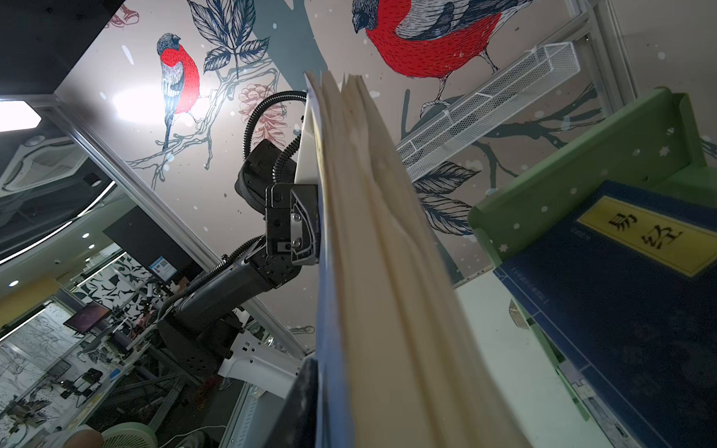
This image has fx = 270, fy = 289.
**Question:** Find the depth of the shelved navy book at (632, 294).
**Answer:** Close to 193 mm.

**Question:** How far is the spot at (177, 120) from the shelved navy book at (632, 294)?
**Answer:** approx 816 mm

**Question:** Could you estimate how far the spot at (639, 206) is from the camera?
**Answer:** About 223 mm from the camera.

